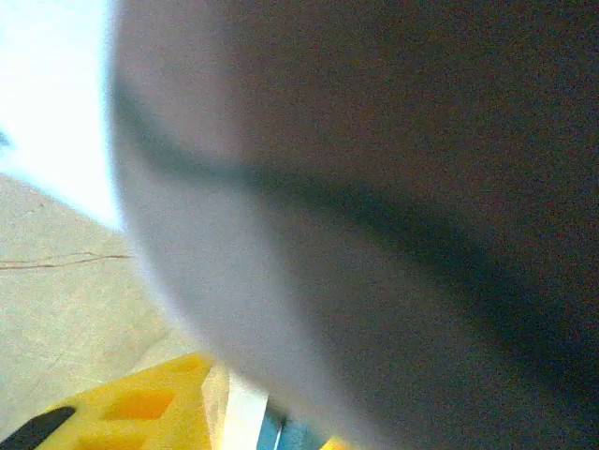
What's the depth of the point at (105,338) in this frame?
approximately 86 millimetres
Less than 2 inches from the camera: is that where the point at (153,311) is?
no
